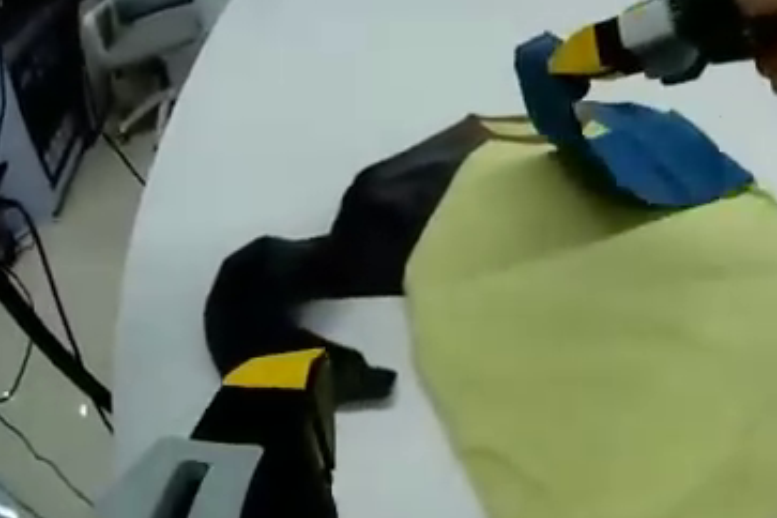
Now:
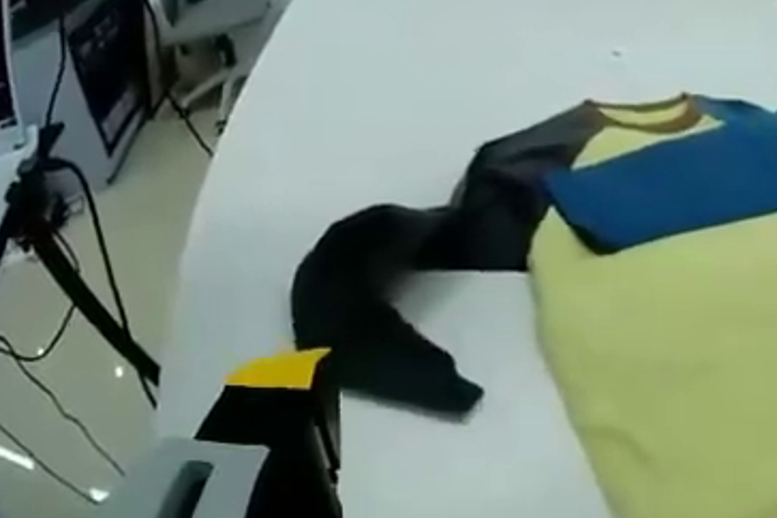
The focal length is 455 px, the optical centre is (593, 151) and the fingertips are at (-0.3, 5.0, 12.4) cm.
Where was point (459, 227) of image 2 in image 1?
[338, 255]
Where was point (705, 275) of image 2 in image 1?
[592, 286]
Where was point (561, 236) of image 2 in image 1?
[438, 257]
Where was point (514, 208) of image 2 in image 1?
[390, 232]
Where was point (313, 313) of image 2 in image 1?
[224, 344]
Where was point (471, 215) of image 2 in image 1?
[350, 241]
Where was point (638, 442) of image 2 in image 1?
[518, 461]
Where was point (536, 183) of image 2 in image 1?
[412, 204]
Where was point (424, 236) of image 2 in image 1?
[303, 266]
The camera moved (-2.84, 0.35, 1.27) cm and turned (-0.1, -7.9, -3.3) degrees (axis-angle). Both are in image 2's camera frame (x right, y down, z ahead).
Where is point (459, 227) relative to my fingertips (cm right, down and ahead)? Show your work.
Same point in image 1: (338, 255)
Lens distortion: too large to triangulate
Depth by eye ~ 29.8 cm
Right of the camera ~ -9.2 cm
Down from the camera ~ 5.2 cm
From the fingertips = (right, down, depth) - fingertips = (-9.2, 5.2, 29.8) - (-0.3, 5.0, 12.4) = (-8.9, 0.2, 17.4) cm
Would the fingertips close on that exact spot? no
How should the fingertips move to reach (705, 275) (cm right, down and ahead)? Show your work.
Same point in image 1: (592, 286)
Lens distortion: too large to triangulate
Depth by eye ~ 30.6 cm
Right of the camera ~ 7.9 cm
Down from the camera ~ 8.7 cm
From the fingertips = (right, down, depth) - fingertips = (7.9, 8.7, 30.6) - (-0.3, 5.0, 12.4) = (8.2, 3.7, 18.2) cm
Would the fingertips close on that exact spot? no
